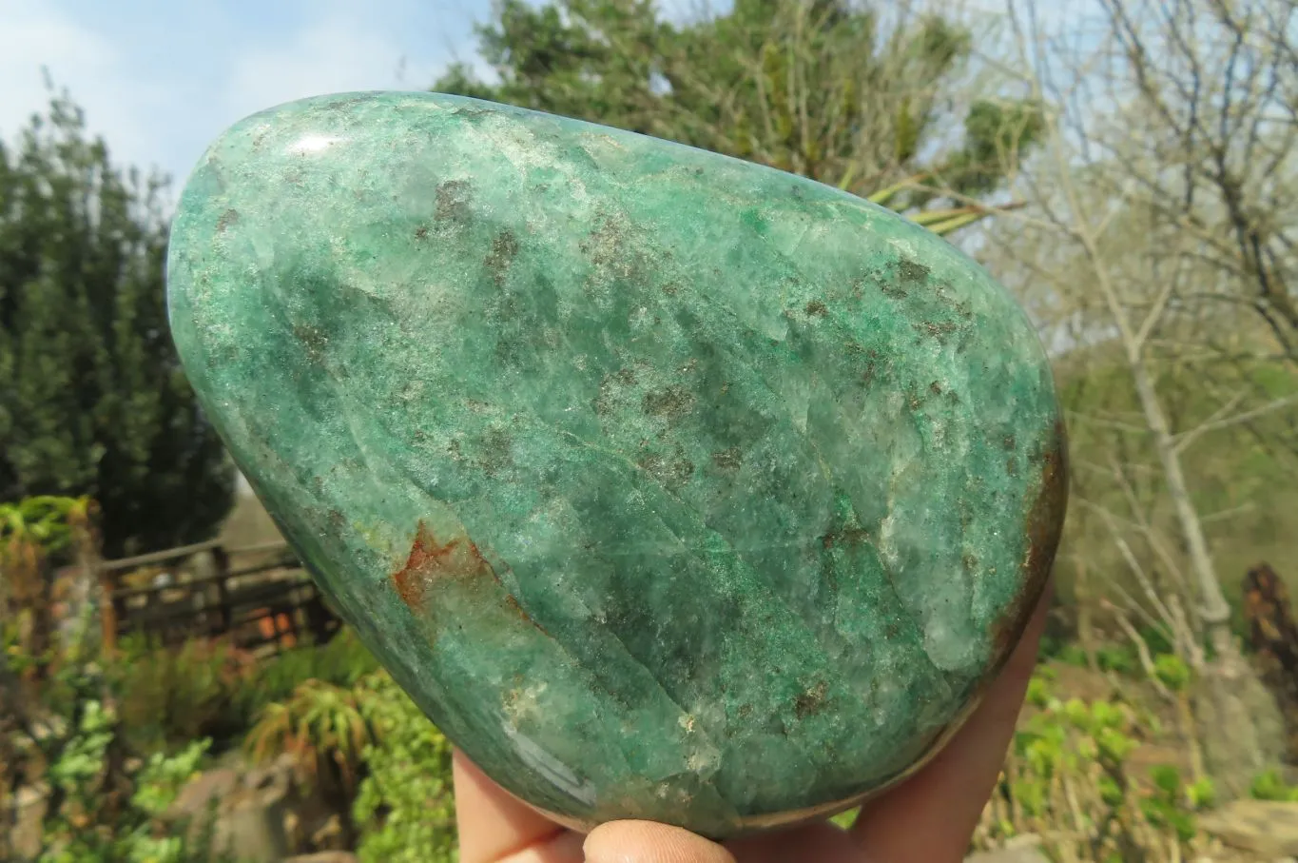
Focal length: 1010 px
- How far into the scene is the tree trunk at (1226, 675), counting from the camera (m)? Format: JSON
- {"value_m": 4.70}
